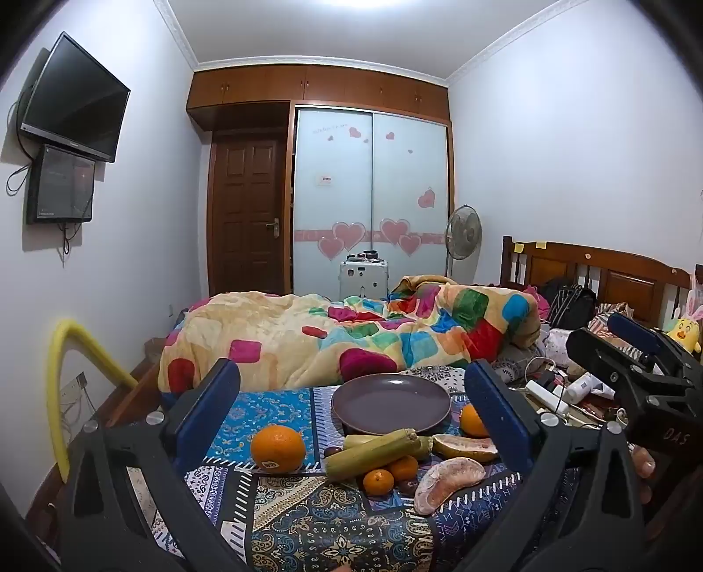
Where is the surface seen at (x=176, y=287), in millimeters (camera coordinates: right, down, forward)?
(-1548, 30, 2022)

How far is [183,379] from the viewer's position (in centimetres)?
62.6

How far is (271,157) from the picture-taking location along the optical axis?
8.405ft

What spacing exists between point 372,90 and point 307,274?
1822 mm

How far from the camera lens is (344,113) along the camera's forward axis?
2.09m

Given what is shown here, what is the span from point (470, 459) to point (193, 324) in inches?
32.63

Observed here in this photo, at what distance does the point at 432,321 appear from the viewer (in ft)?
3.40

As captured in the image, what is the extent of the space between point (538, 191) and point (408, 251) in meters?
1.28

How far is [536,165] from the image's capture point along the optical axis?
52.33 inches

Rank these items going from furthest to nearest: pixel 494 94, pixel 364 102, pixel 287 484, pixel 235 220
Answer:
1. pixel 235 220
2. pixel 364 102
3. pixel 494 94
4. pixel 287 484

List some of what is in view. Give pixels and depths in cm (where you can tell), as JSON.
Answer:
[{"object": "colourful blanket", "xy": [351, 334]}, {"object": "yellow tube", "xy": [54, 378]}, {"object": "empty purple plate", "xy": [390, 403], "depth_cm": 42.8}]

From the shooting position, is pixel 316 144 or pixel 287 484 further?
pixel 316 144

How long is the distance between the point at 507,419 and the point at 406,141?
8.476ft

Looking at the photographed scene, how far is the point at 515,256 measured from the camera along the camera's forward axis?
1.64m

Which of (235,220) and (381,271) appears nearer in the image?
(381,271)

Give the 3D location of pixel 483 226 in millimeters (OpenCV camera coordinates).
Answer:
(1070, -464, 1993)

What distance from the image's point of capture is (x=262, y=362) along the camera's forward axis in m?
0.66

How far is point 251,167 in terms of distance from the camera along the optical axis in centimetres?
254.4
